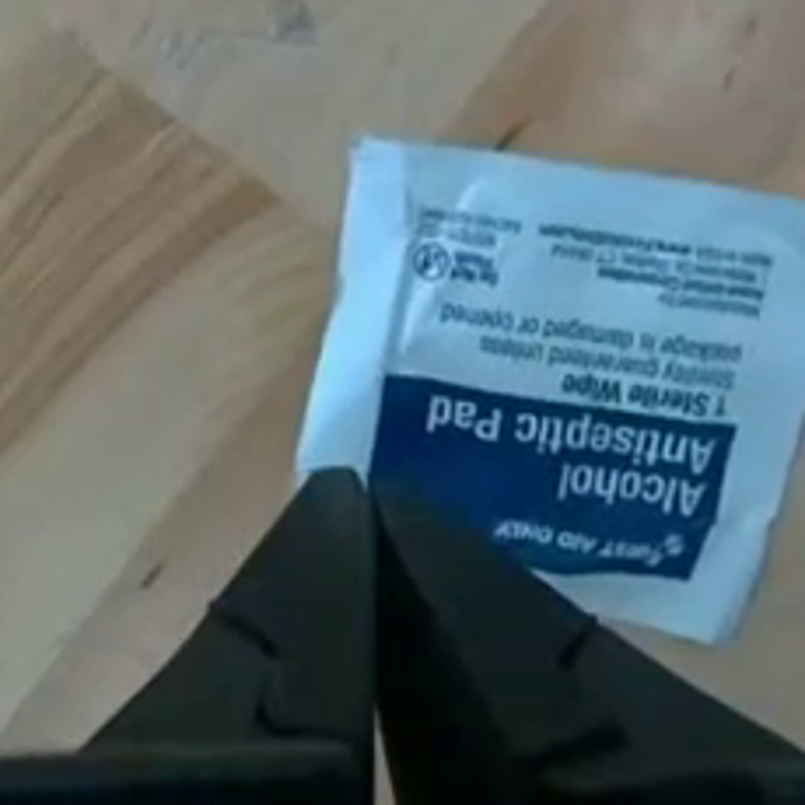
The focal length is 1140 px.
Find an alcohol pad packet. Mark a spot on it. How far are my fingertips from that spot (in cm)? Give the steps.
Where the fingertips would meet: at (380, 527), depth ≈ 11.0 cm
Alcohol pad packet: at (579, 376), depth ≈ 11.9 cm
Forward = object depth − fingertip depth = 11.9 − 11.0 = 0.9 cm
Right of the fingertips ≈ 2.2 cm
Down from the fingertips ≈ -1.4 cm
Distance = √(forward² + right² + down²) = √(0.9² + 2.2² + (-1.4)²) = 2.8 cm
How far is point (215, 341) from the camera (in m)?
0.126
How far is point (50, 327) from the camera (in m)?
0.128
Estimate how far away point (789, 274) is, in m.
0.114
